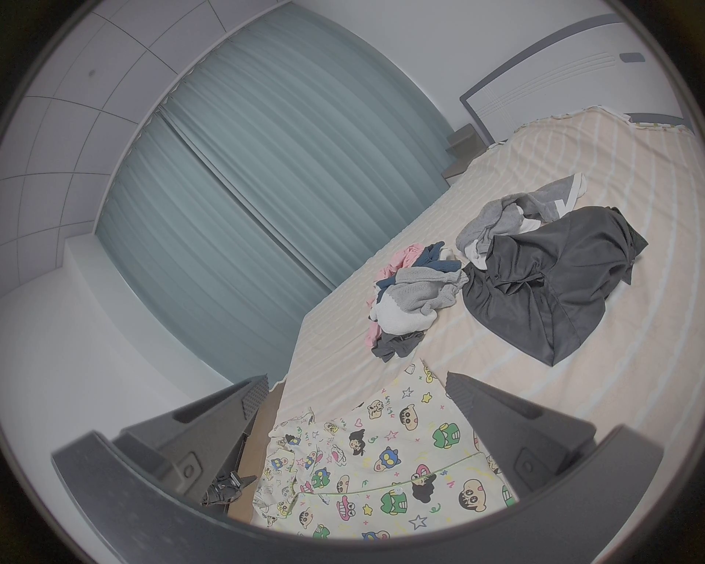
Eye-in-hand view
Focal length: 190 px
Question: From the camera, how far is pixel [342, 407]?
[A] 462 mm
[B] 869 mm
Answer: [A] 462 mm

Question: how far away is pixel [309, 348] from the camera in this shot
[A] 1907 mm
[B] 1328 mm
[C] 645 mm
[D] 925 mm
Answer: [D] 925 mm

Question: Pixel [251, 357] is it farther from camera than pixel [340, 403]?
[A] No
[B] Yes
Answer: [B] Yes

